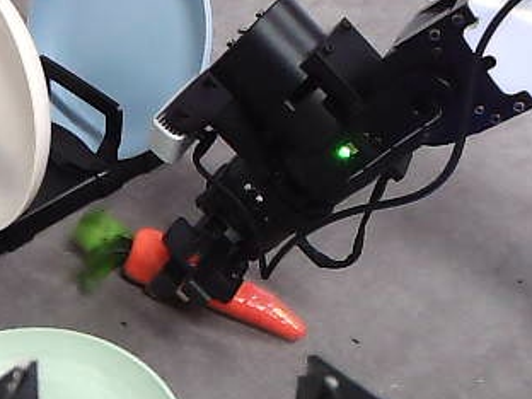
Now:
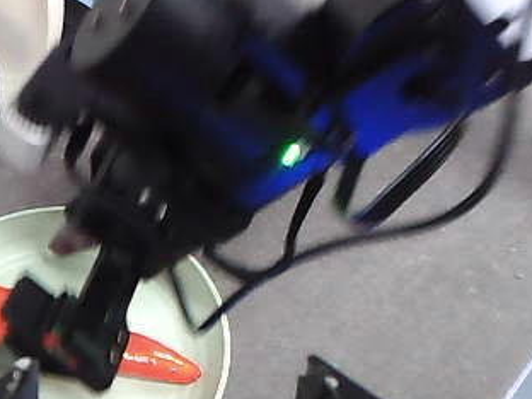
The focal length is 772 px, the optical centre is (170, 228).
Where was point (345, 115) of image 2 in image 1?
moved
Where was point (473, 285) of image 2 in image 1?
out of view
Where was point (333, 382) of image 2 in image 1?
on the gripper
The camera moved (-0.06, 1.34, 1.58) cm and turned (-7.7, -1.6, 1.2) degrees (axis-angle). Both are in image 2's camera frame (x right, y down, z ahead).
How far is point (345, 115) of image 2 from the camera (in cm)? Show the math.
Match in image 1: it moved, so can't triangulate
Depth by eye ≈ 29.1 cm
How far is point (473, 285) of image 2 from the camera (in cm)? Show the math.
Match in image 1: out of view, so can't triangulate
Depth by eye ≈ 50.7 cm
